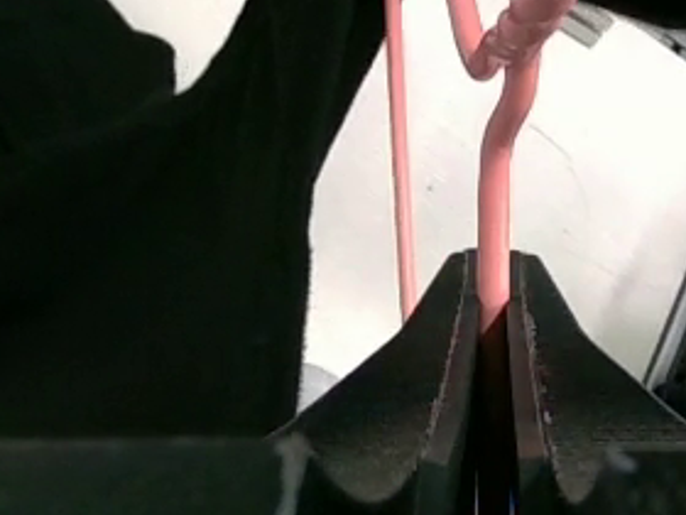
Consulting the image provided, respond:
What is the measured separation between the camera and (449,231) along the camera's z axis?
61.0cm

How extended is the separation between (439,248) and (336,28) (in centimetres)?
37.3

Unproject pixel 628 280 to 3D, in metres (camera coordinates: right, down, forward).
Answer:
(0.191, 0.016, 0.629)

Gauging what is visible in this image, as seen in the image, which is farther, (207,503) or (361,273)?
(361,273)

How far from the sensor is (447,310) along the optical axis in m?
0.116

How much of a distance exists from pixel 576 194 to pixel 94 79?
1.029ft

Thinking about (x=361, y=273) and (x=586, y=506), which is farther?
(x=361, y=273)

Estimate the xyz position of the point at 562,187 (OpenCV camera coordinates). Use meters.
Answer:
(0.149, -0.047, 0.642)

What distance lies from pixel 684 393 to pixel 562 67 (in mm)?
250

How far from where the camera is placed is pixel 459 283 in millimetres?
127

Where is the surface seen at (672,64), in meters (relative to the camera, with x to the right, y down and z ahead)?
(0.252, -0.147, 0.702)

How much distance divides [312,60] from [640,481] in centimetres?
22.0

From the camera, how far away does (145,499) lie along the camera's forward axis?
0.035m

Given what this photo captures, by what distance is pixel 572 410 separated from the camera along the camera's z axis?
0.279 ft

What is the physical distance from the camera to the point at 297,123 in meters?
0.248

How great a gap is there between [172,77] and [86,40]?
5.3cm

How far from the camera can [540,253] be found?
621 mm

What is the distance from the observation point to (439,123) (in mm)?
636

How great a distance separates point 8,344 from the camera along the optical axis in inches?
18.38

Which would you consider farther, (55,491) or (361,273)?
(361,273)

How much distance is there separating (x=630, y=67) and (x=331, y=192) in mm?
259
